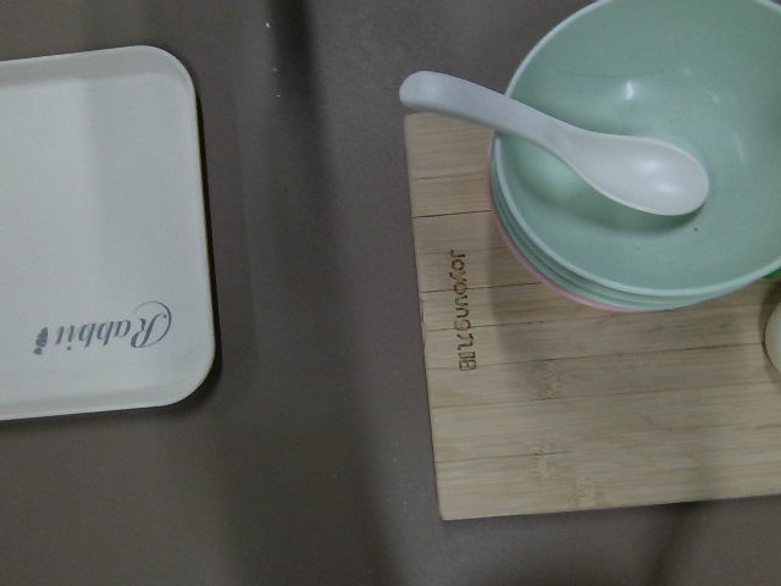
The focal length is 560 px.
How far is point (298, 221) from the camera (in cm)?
35.1
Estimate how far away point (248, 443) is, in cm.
34.4
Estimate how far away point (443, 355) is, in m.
0.336
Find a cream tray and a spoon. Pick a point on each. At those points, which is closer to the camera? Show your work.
Cream tray: pixel (99, 233), depth ~ 35.6 cm
Spoon: pixel (574, 136), depth ~ 26.3 cm
Depths: 26.3 < 35.6
Closer to the camera: spoon
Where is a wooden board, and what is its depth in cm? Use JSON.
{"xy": [574, 404], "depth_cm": 33.1}
